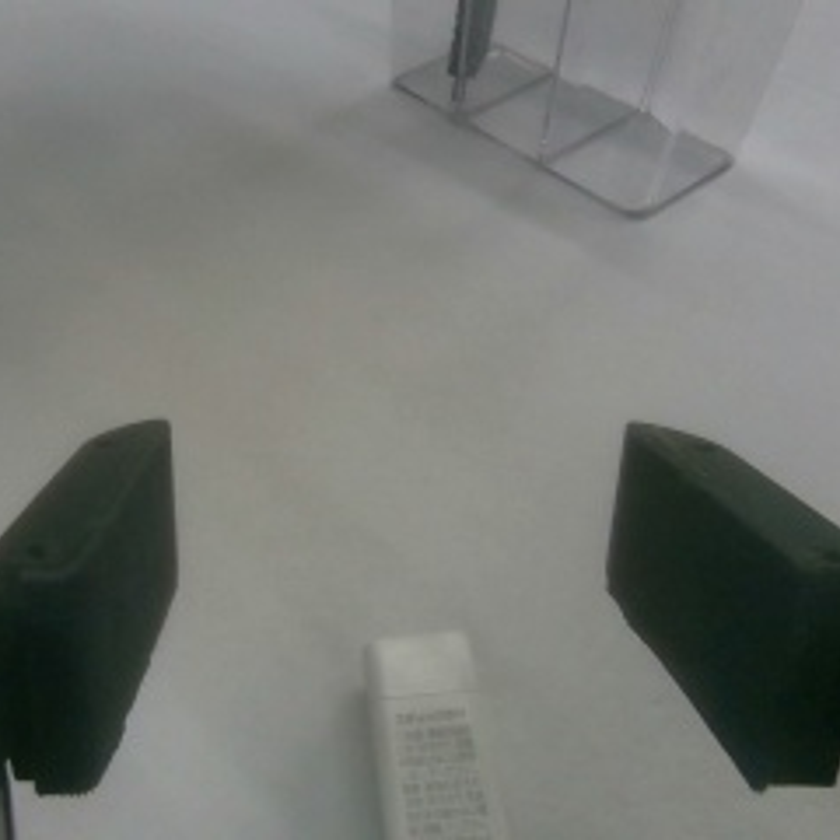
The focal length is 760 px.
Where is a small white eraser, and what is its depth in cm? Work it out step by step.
Location: (435, 736)
Opposite edges: (376, 745), (481, 734)
Size in the image = sqrt((481 - 376)^2 + (745 - 734)^2) = 106 px
True size: about 1.8 cm
Distance = focal length * true size / size in the image = 760 * 1.8 / 106 = 12.9 cm
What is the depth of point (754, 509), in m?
0.076
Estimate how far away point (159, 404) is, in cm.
20.7
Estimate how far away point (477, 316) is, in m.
0.223
